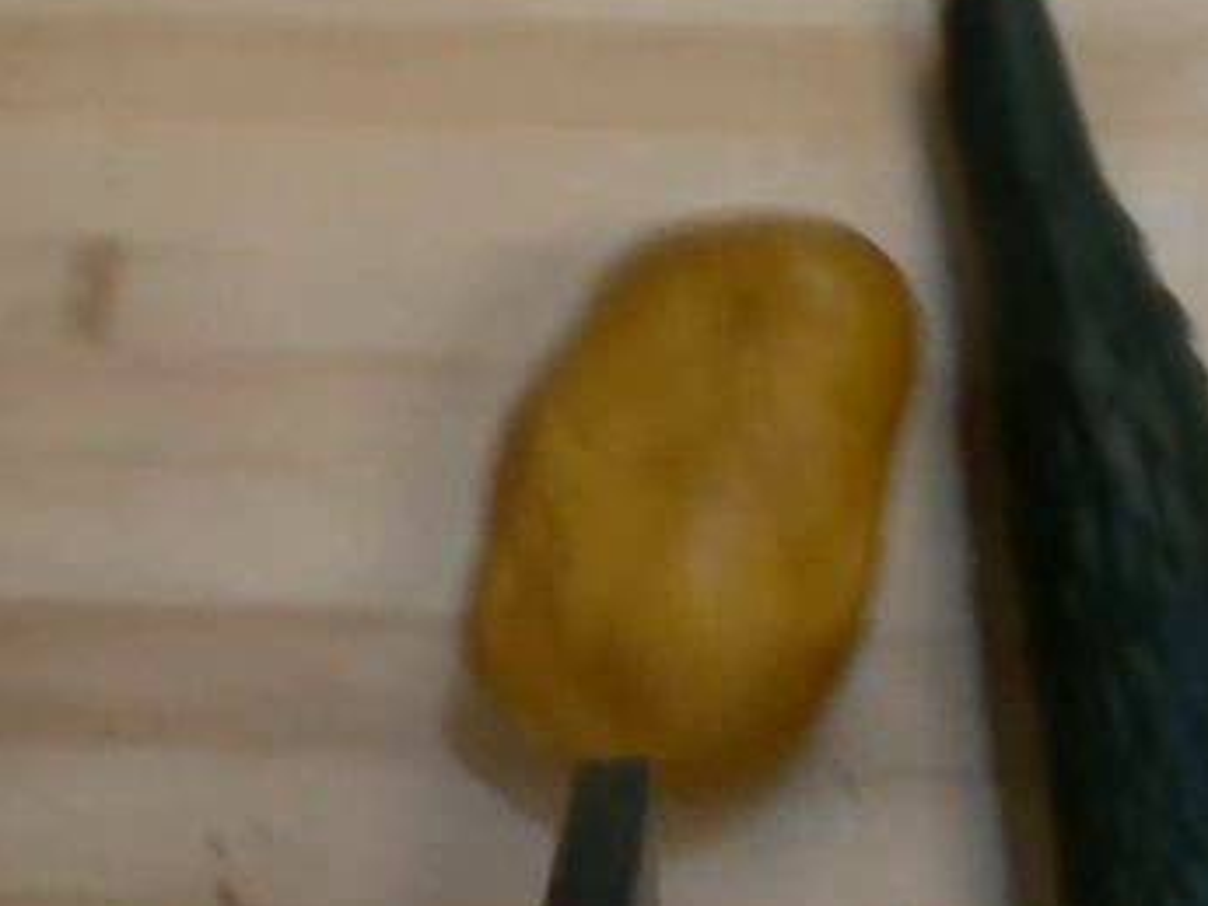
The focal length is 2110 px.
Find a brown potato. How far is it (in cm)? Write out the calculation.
Pixel: (691, 498)
Edge pixels: (494, 460), (885, 538)
Apparent size = sqrt((885 - 494)^2 + (538 - 460)^2) = 399 px
Physical size: about 5.8 cm
Depth = focal length * physical size / apparent size = 2110 * 5.8 / 399 = 30.7 cm
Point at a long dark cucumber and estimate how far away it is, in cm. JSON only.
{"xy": [1143, 666], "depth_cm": 29.5}
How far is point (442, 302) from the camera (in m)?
0.366
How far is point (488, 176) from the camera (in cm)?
37.7
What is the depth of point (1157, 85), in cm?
38.1
